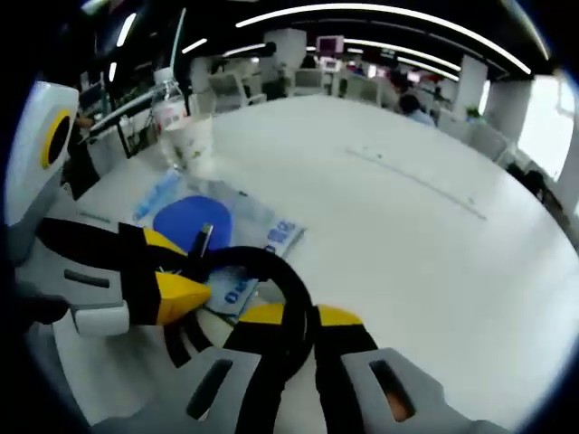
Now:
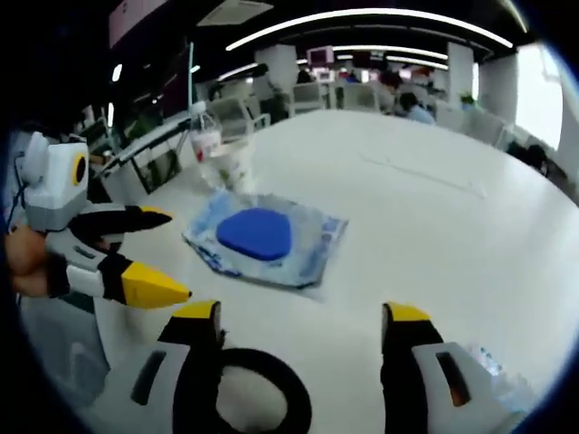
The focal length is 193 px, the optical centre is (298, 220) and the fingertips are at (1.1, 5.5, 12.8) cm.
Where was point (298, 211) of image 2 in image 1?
[246, 205]
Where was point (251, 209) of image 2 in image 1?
[196, 196]
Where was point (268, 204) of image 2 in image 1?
[215, 193]
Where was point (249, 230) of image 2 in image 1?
[184, 222]
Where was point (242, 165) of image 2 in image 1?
[197, 143]
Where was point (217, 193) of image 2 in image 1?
[167, 173]
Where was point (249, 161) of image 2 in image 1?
[207, 139]
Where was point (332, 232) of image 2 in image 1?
[279, 243]
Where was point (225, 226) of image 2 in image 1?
[164, 214]
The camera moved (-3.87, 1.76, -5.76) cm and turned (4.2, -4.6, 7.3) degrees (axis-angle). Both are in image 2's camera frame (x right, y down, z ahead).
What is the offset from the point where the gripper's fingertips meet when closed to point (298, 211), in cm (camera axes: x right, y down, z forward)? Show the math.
Match in image 1: (246, 205)
Lens distortion: small
Without the rotation = (246, 205) rotated by (-4.2, 4.6, -7.3) degrees = (262, 225)
Parallax in x = 262 − 298 = -36 px
Pixels from centre = 262 − 298 = -36 px
Depth = (focal length × move right − pixels from centre × move ahead) ÷ parallax = (193 × (-3.87) − (-36) × (-5.76)) ÷ (-36) = (-746.91 − 207.36) ÷ (-36) = -954.27 ÷ (-36) = 26.5 cm
Right of the camera = (x − centre x) × depth ÷ focal length = (298 − 298) × 26.5 ÷ 193 = 0.0 cm
Down from the camera = (y − centre y) × depth ÷ focal length = (211 − 220) × 26.5 ÷ 193 = -1.2 cm
From the fingertips = (right, down, depth) − fingertips = (0.0, -1.2, 26.5) − (1.1, 5.5, 12.8) = (-1.1, -6.7, 13.7) cm
Between the fingers? no
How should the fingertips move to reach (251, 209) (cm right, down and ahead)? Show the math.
Match in image 1: (196, 196)
Lens distortion: too large to triangulate
Estimated depth ≈ 27.1 cm
Right of the camera = (x − centre x) × depth ÷ focal length = (251 − 298) × 27.1 ÷ 193 = -6.6 cm
Down from the camera = (y − centre y) × depth ÷ focal length = (209 − 220) × 27.1 ÷ 193 = -1.5 cm
From the fingertips = (right, down, depth) − fingertips = (-6.6, -1.5, 27.1) − (1.1, 5.5, 12.8) = (-7.7, -7.0, 14.3) cm
Between the fingers? no
